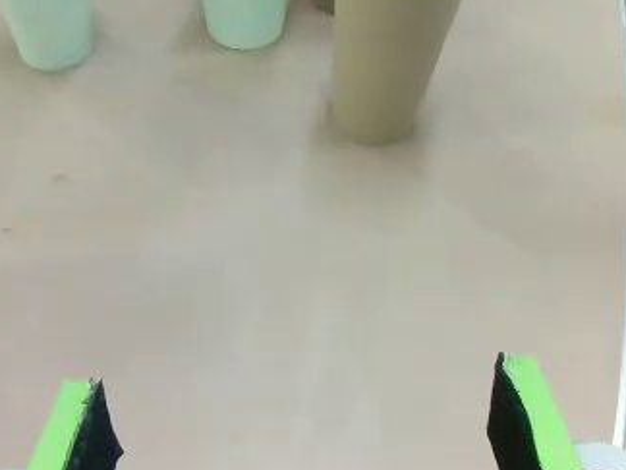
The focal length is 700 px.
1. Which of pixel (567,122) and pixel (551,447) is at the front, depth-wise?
pixel (551,447)
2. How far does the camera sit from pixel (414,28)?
around 41.5 cm
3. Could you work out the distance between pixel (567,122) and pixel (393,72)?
around 19.0 cm
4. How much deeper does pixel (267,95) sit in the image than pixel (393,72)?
around 8.7 cm
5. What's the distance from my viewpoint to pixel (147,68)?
around 54.5 cm
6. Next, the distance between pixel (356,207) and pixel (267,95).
around 12.2 cm
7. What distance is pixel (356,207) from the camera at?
around 49.0 cm
